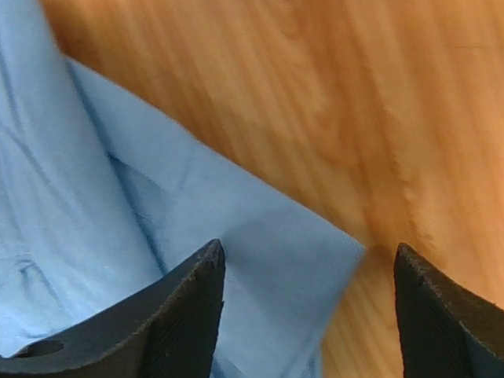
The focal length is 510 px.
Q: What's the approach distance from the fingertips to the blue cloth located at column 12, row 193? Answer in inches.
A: The blue cloth located at column 12, row 193 is 0.8 inches ahead.
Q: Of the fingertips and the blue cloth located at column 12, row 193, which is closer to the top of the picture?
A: The blue cloth located at column 12, row 193 is closer to the top edge than the fingertips.
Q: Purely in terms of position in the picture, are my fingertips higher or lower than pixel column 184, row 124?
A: The fingertips are lower in the picture.
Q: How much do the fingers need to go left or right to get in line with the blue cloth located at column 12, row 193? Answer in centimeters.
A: Roughly 9.4 centimeters left for the blue cloth located at column 12, row 193.
